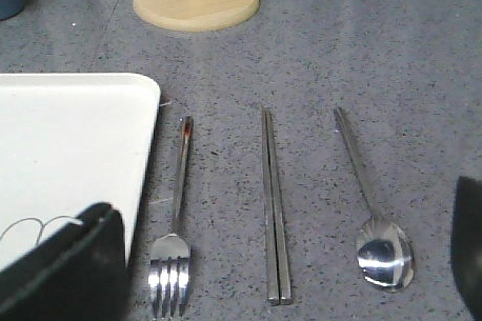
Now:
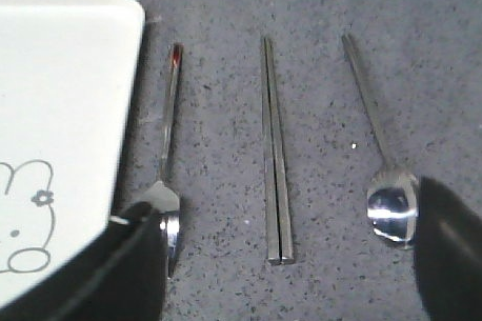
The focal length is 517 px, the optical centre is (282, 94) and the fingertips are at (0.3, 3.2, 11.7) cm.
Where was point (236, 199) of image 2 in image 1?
[239, 249]
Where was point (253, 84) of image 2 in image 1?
[254, 150]
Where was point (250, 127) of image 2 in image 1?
[253, 187]
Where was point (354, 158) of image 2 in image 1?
[345, 213]
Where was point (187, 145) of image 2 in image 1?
[196, 203]
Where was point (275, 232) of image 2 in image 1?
[274, 275]
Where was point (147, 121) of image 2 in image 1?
[161, 182]
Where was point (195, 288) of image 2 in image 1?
out of view
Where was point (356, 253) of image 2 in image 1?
[347, 295]
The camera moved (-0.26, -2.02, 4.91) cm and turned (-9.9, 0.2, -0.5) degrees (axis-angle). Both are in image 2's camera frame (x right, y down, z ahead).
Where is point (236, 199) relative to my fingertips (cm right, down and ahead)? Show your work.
Match in image 1: (239, 249)
Lens distortion: small
Corrected for the turn = (239, 249) rotated by (9.9, -0.2, 0.5) degrees = (238, 155)
Disparity in y = 155 - 199 = -44 px
Pixels from centre = 155 - 94 = 61 px
Depth = (focal length × move down - pixels from centre × move ahead) / disparity = (517 × (-2.02) - 61 × 4.91) / (-44) = (-1044.34 - 299.51) / (-44) = -1343.85 / (-44) = 30.5 cm
Right of the camera = (x - centre x) × depth / focal length = (236 - 282) × 30.5 / 517 = -2.7 cm
Down from the camera = (y - centre y) × depth / focal length = (199 - 94) × 30.5 / 517 = 6.2 cm
From the fingertips = (right, down, depth) - fingertips = (-2.7, 6.2, 30.5) - (0.3, 3.2, 11.7) = (-3.0, 3.0, 18.8) cm
If I closed now, would that point be between the fingertips? no
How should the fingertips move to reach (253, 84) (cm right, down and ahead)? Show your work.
Match in image 1: (254, 150)
Lens distortion: small
Corrected for the turn = (254, 150) rotated by (9.9, -0.2, 0.5) degrees = (252, 60)
Disparity in y = 60 - 84 = -24 px
Pixels from centre = 60 - 94 = -34 px
Depth = (focal length × move down - pixels from centre × move ahead) / disparity = (517 × (-2.02) - (-34) × 4.91) / (-24) = (-1044.34 - (-166.94)) / (-24) = -877.4 / (-24) = 36.6 cm
Right of the camera = (x - centre x) × depth / focal length = (253 - 282) × 36.6 / 517 = -2.1 cm
Down from the camera = (y - centre y) × depth / focal length = (84 - 94) × 36.6 / 517 = -0.7 cm
From the fingertips = (right, down, depth) - fingertips = (-2.1, -0.7, 36.6) - (0.3, 3.2, 11.7) = (-2.4, -3.9, 24.9) cm
If I closed now, would that point be between the fingertips? no
